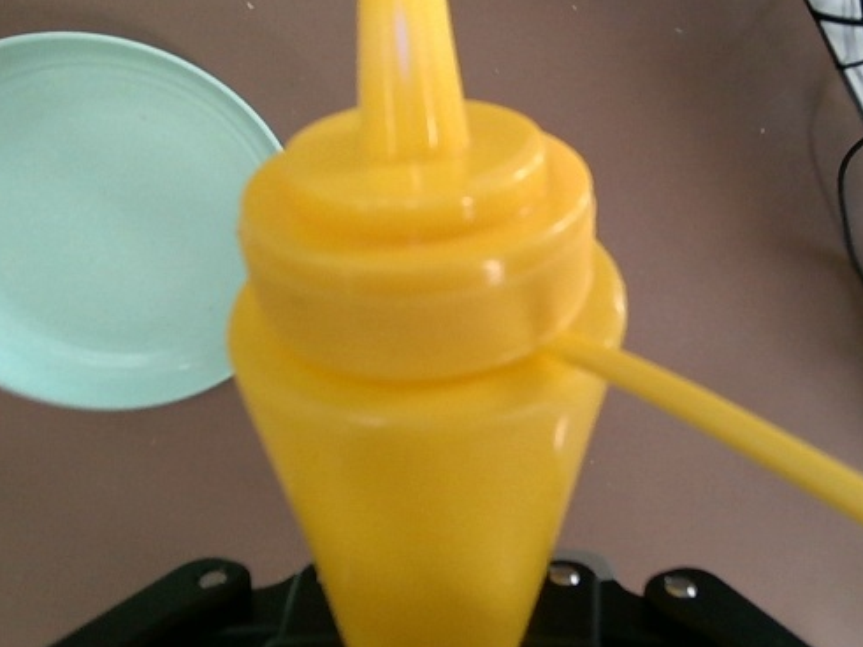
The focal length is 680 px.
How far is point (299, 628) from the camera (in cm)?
10.2
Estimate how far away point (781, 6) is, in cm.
45.4
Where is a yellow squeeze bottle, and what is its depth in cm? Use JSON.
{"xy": [419, 243], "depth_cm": 8.3}
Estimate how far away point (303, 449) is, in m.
0.09
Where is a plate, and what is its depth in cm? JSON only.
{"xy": [106, 155], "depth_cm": 35.5}
